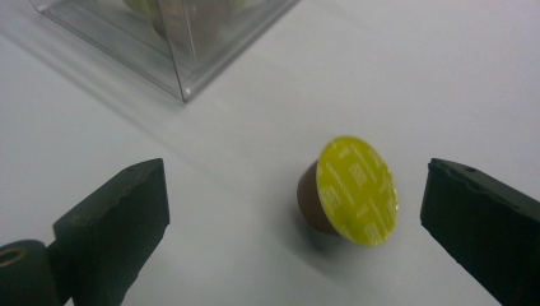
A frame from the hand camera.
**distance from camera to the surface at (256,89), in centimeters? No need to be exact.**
About 20cm

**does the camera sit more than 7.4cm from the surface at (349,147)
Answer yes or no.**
Yes

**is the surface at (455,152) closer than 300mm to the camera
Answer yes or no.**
Yes

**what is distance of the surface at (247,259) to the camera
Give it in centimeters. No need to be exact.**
About 15cm

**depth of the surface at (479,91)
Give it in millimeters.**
About 219mm

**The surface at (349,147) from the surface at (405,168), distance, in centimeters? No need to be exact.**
About 7cm

